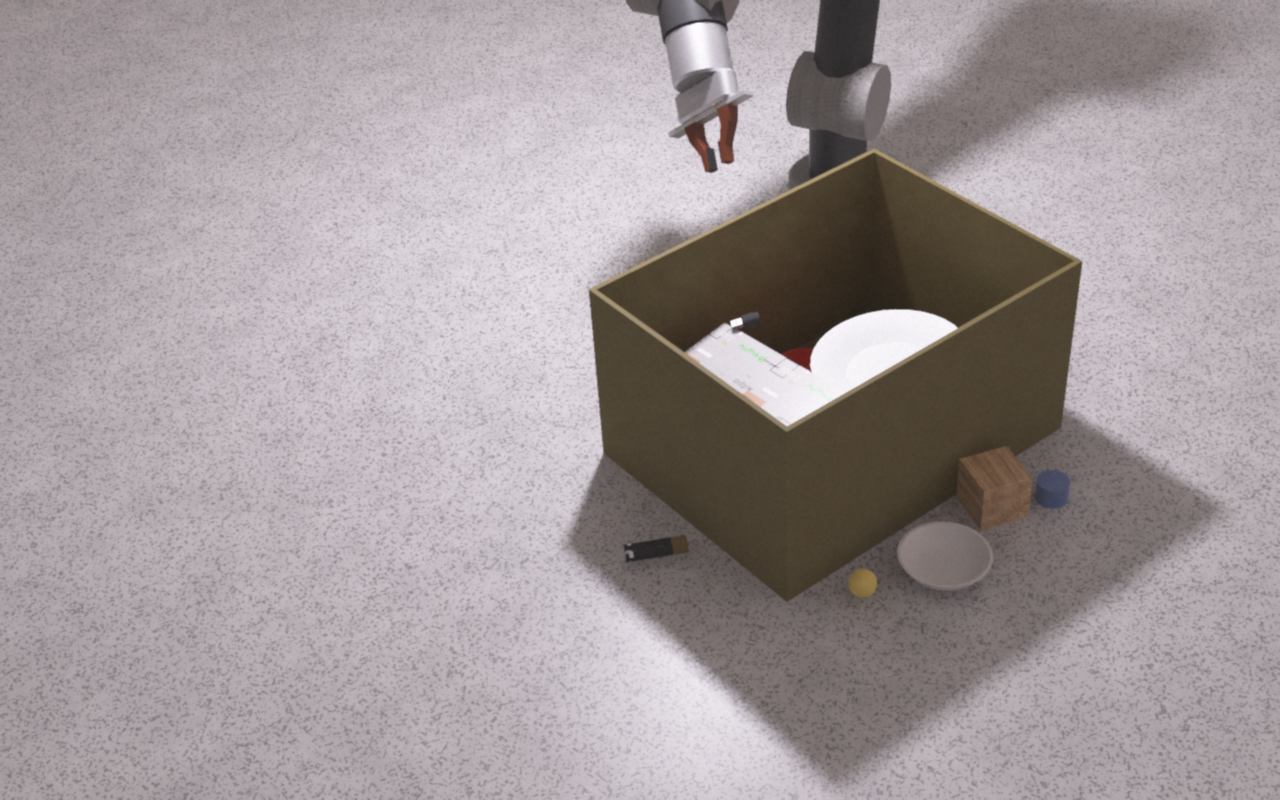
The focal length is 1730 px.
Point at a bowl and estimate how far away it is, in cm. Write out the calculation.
Pixel: (945, 555)
Edge pixels: (898, 556), (992, 556)
Size in the image = 992 - 898 = 94 px
Physical size ≈ 9.2 cm
Depth = focal length × physical size / size in the image = 1730 × 9.2 / 94 = 169.3 cm
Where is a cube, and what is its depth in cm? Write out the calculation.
Pixel: (994, 488)
Edge pixels: (957, 498), (1031, 477)
Size in the image = √((1031 - 957)² + (498 - 477)²) = 77 px
Physical size ≈ 8.1 cm
Depth = focal length × physical size / size in the image = 1730 × 8.1 / 77 = 182.0 cm
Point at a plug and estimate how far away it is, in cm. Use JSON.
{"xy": [746, 321], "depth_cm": 183.2}
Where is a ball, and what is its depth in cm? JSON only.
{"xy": [862, 583], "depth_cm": 168.9}
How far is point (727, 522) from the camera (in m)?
1.736
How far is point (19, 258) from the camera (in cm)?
226.3
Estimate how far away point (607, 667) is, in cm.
165.5
